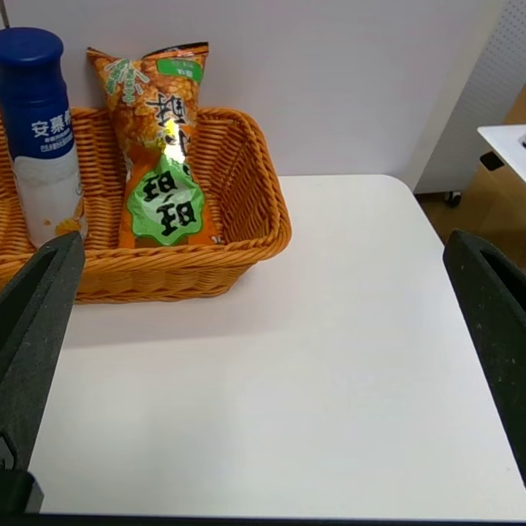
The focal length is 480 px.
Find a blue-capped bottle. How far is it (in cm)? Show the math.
Position in the image: (21, 50)
Opposite edges: (7, 141), (71, 125)
Span in the image = sqrt((71 - 7)**2 + (141 - 125)**2) = 66 px
Real span ~ 4.4 cm
Distance = focal length * real span / span in the image = 480 * 4.4 / 66 = 32.0 cm
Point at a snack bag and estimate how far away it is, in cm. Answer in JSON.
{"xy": [150, 85], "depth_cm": 37.5}
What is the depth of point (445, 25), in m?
0.43
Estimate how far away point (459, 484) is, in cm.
31.8
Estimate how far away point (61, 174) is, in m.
0.35
